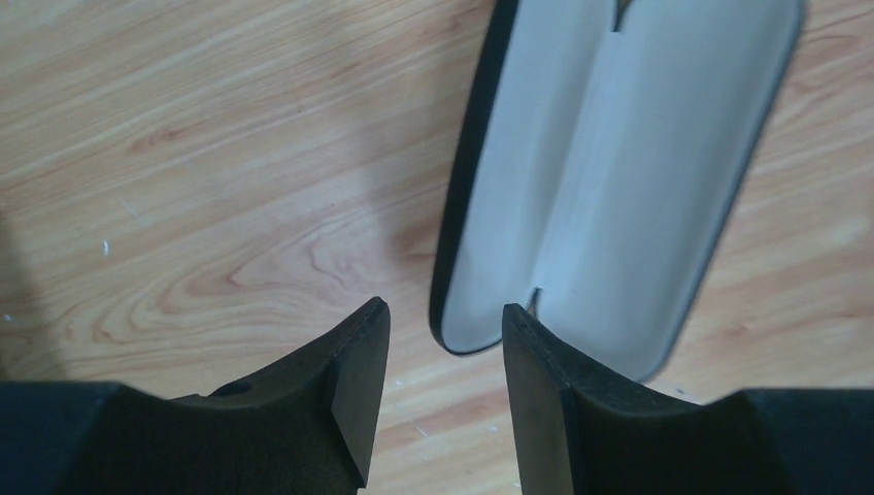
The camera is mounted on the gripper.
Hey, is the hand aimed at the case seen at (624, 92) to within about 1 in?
No
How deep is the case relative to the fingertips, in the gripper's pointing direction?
3.4 in
